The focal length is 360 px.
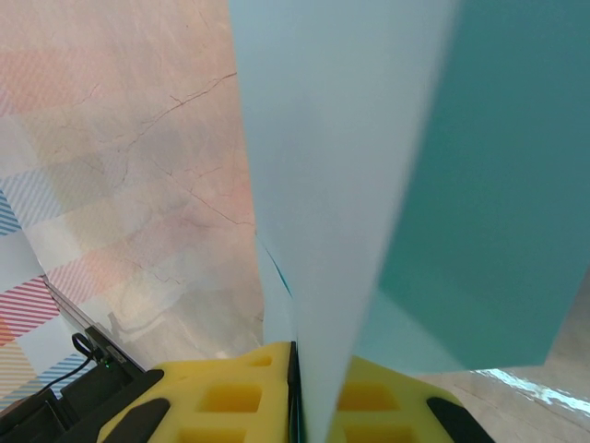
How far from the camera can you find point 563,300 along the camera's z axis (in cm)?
7.6

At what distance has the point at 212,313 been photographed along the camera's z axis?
202mm

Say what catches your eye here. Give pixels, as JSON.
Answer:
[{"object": "paper", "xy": [341, 185]}]

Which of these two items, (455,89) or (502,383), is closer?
(455,89)

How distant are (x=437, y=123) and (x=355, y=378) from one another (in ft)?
0.175

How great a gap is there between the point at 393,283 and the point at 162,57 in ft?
0.377

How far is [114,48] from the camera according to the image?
0.155 m

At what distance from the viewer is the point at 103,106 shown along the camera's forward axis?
0.185 meters

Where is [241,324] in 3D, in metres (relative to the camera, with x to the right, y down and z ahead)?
(-0.025, 0.051, 0.184)

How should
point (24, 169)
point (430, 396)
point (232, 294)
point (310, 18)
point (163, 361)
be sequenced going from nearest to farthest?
point (430, 396), point (310, 18), point (232, 294), point (163, 361), point (24, 169)

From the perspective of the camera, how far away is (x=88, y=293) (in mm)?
411

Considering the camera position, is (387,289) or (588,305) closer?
(588,305)

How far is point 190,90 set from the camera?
0.132 meters

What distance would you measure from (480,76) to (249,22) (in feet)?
0.211

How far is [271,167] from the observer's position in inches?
4.64

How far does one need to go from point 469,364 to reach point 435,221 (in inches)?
1.76

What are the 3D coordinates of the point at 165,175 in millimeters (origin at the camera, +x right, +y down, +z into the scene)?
(-60, -22, 172)

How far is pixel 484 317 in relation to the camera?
0.089m
